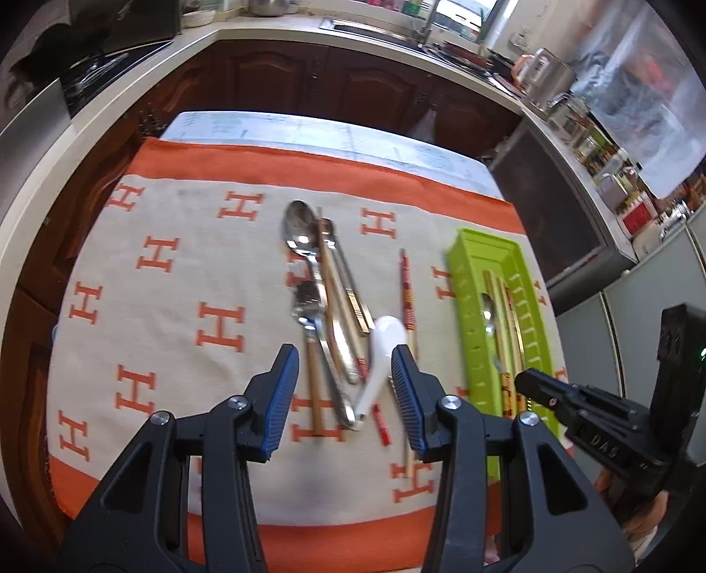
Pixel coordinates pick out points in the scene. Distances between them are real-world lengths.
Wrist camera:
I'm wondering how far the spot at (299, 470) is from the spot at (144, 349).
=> 6.8 inches
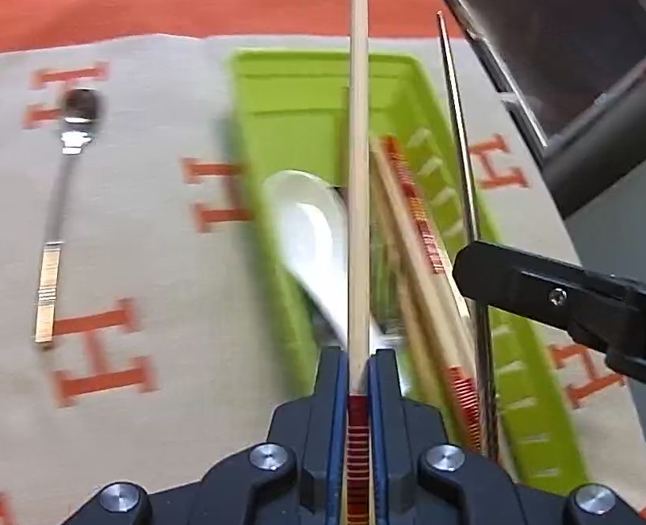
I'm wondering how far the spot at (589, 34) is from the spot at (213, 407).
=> 25.5 inches
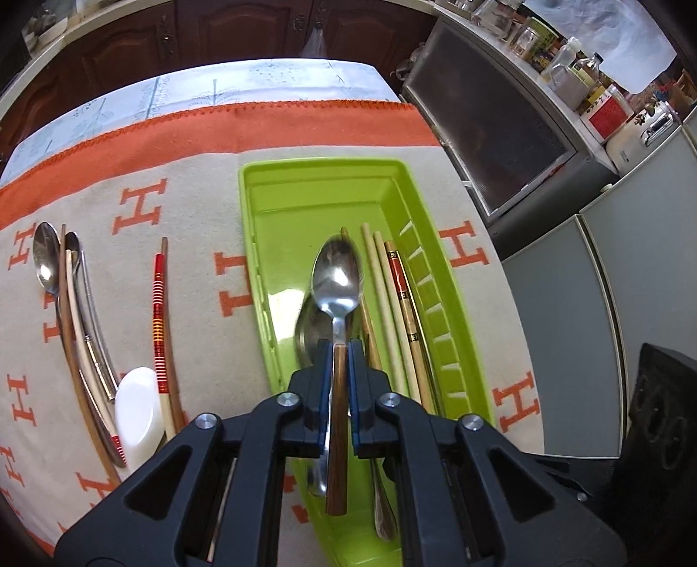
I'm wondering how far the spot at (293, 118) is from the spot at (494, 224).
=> 20.2 inches
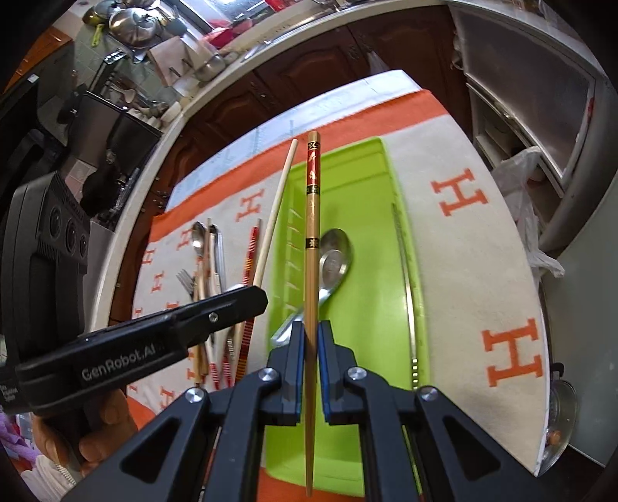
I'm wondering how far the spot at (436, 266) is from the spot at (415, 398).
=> 5.1 inches
